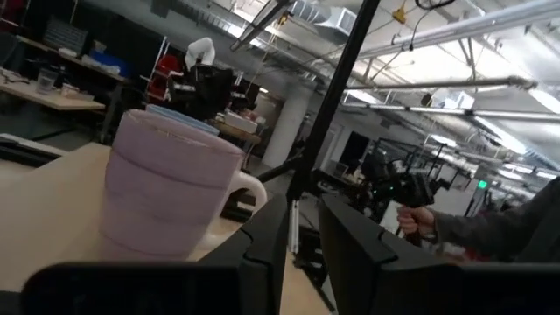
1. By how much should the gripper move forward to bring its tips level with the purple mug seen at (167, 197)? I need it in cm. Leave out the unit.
6.6
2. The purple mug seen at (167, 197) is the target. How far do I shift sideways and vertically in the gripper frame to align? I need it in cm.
8.4 to the left / 2.9 down
